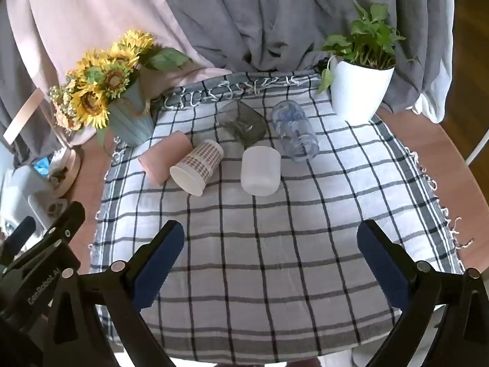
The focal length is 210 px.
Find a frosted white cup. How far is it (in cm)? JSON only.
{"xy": [261, 171], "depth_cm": 33.0}
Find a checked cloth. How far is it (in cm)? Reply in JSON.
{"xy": [267, 268], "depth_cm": 28.5}
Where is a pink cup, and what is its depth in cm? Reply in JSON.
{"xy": [163, 153], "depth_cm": 36.7}
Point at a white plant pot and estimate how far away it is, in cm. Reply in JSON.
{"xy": [362, 87], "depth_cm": 36.4}
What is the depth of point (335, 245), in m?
0.298
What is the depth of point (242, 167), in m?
0.349
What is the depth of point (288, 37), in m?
0.414
